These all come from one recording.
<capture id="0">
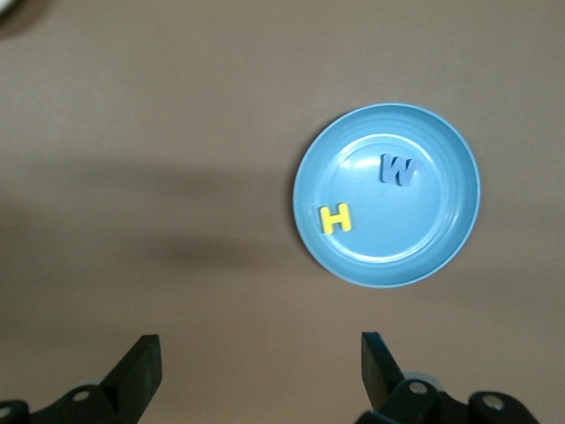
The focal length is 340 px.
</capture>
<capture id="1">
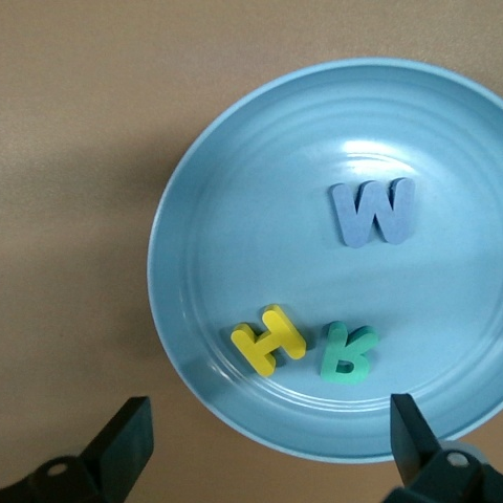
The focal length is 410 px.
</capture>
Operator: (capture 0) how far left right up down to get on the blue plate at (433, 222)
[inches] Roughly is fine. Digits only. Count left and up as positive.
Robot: -7, +1
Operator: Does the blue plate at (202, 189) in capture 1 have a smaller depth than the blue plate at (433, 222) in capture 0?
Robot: yes
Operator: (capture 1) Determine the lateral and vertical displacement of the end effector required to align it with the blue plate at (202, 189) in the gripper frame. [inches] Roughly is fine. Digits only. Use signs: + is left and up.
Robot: +1, +3
